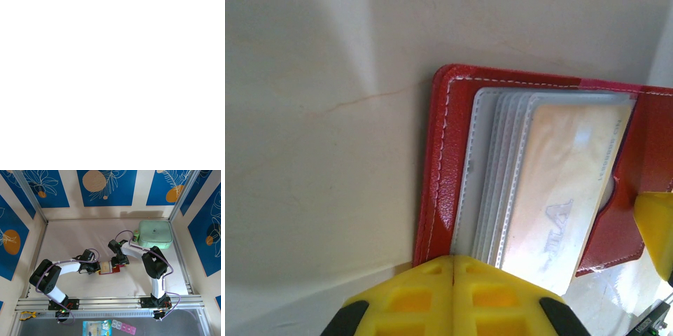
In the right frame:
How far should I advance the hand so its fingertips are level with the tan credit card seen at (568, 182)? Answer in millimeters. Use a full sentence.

Looking down the gripper's axis, the fingertips are behind the tan credit card seen at (568, 182) by 15 mm.

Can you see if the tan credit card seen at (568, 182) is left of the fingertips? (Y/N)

N

